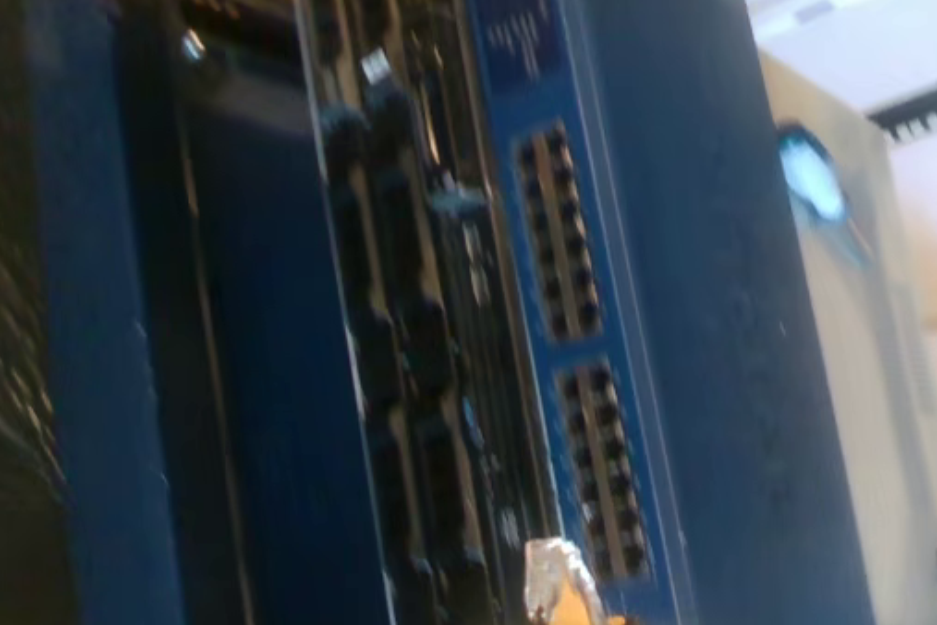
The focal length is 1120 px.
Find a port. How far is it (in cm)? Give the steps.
Location: (603, 466)
Endpoints: (583, 366), (623, 579)
Size in pixels = sqrt((623 - 583)**2 + (579 - 366)**2) = 217 px
Physical size ~ 8.4 cm
Distance = focal length * physical size / size in pixels = 1120 * 8.4 / 217 = 43.4 cm
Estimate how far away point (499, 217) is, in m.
0.45
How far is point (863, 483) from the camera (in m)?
0.77
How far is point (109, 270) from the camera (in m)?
0.56
